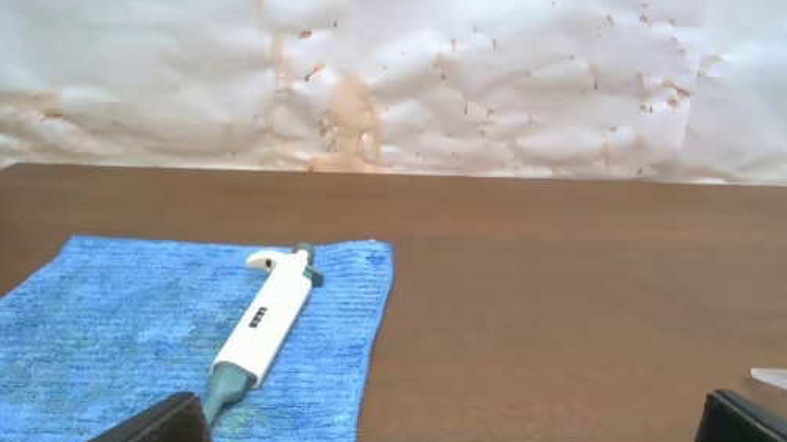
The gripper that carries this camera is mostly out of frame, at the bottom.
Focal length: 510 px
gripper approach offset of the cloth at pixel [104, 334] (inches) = 7.8
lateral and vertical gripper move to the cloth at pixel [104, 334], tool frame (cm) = left by 25.0, then down by 14.6
